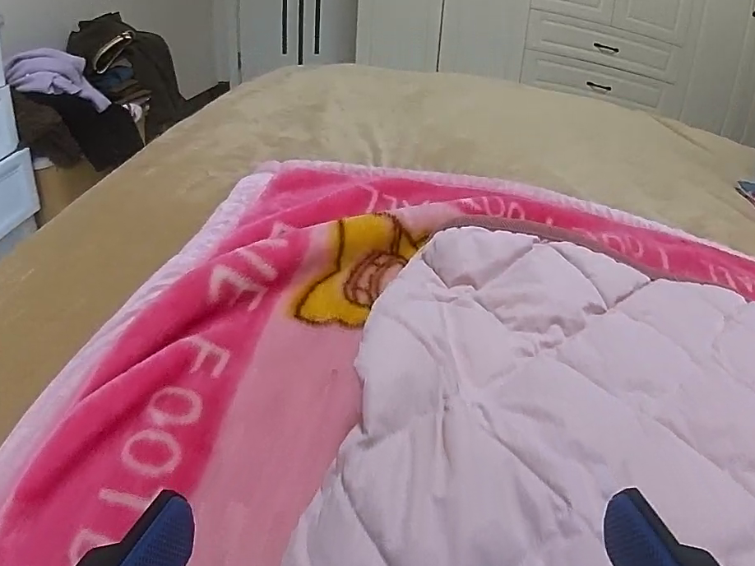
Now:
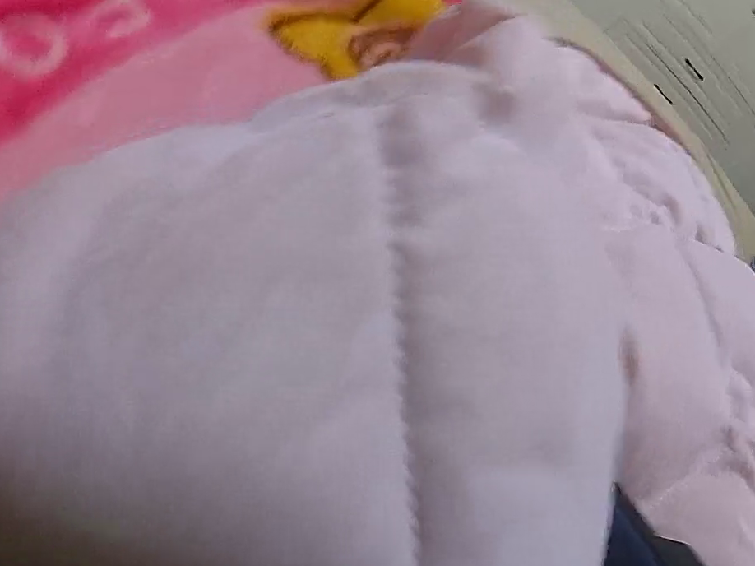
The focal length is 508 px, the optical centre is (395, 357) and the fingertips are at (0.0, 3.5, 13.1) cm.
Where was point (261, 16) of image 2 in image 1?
[285, 309]
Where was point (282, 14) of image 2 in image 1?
[296, 300]
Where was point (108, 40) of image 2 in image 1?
[217, 380]
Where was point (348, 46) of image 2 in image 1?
[344, 294]
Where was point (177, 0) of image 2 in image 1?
[233, 330]
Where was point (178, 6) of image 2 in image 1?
[235, 333]
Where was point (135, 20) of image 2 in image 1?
[222, 358]
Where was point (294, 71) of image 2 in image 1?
[326, 336]
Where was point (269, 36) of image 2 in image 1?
[297, 320]
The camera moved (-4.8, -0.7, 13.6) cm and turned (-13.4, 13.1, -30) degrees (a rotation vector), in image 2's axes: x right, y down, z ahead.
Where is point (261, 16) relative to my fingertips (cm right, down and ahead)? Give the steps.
Match in image 1: (285, 309)
Lens distortion: too large to triangulate
Depth ≈ 21.7 cm
Right of the camera ≈ -7.1 cm
Down from the camera ≈ -18.0 cm
Offset = (right, down, depth) - fingertips = (-7.1, -18.0, 21.7) - (0.0, 3.5, 13.1) = (-7.1, -21.5, 8.6) cm
If I closed now, would that point be between the fingertips? no
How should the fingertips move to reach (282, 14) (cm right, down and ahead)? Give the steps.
Match in image 1: (296, 300)
Lens distortion: too large to triangulate
Depth ≈ 22.6 cm
Right of the camera ≈ -6.2 cm
Down from the camera ≈ -18.7 cm
Offset = (right, down, depth) - fingertips = (-6.2, -18.7, 22.6) - (0.0, 3.5, 13.1) = (-6.2, -22.2, 9.5) cm
If I closed now, would that point be between the fingertips? no
